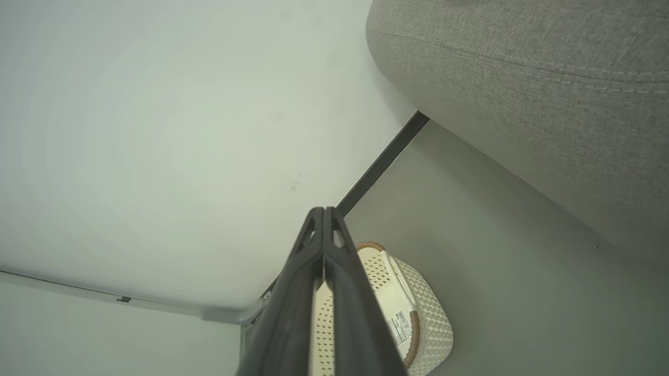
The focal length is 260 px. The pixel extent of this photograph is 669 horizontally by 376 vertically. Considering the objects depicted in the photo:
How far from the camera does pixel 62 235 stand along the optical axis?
661 millimetres

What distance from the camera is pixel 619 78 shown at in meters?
0.126

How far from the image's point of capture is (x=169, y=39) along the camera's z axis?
18.06 inches

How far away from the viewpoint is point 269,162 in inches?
26.09

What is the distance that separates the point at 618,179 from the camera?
154mm

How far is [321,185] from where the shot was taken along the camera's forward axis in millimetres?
745

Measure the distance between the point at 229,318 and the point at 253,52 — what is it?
91.5 cm

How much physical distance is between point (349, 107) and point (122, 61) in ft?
1.506

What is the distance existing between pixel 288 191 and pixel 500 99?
1.946 ft

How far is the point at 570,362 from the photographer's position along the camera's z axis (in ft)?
1.079

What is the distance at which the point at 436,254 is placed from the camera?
1.784 ft

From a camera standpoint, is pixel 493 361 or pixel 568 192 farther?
pixel 493 361

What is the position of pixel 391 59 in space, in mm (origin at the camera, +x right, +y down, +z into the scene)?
(83, -219, 376)

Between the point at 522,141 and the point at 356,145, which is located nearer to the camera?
the point at 522,141

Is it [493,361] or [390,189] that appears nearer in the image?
[493,361]

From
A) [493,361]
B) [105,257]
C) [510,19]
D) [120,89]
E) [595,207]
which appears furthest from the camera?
[105,257]

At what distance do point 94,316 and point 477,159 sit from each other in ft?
3.754

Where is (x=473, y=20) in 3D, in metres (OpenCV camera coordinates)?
(0.114, -0.155, 0.206)

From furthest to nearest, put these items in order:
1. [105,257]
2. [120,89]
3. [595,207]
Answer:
[105,257], [120,89], [595,207]

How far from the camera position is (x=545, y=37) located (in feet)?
0.512

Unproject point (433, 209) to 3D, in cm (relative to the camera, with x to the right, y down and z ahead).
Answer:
(22.3, 0.1, 58.5)

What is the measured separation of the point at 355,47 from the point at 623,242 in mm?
529

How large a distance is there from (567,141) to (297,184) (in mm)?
613
